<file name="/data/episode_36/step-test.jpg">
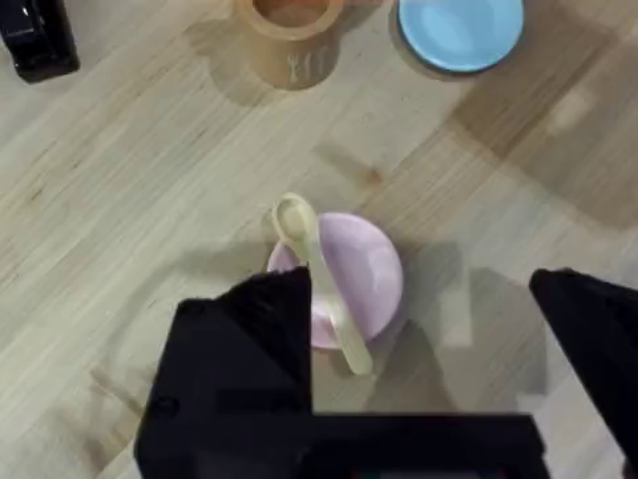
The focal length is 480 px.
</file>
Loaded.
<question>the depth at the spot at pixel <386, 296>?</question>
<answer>around 28.4 centimetres</answer>
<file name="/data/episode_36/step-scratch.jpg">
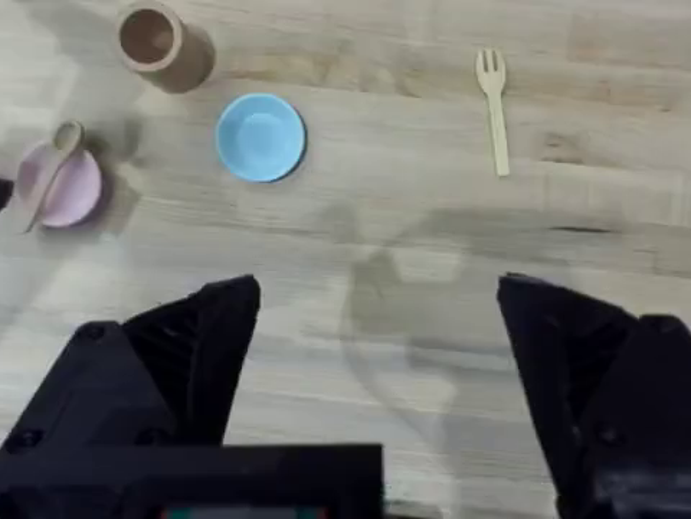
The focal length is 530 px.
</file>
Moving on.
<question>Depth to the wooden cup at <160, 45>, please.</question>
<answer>around 46.8 centimetres</answer>
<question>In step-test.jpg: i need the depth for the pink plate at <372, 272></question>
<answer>around 28.9 centimetres</answer>
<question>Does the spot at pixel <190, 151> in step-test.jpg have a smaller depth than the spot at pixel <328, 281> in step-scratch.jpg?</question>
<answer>yes</answer>
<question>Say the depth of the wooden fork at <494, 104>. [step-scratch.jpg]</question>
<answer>around 46.6 centimetres</answer>
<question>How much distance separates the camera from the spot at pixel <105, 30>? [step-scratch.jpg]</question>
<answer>around 48.8 centimetres</answer>
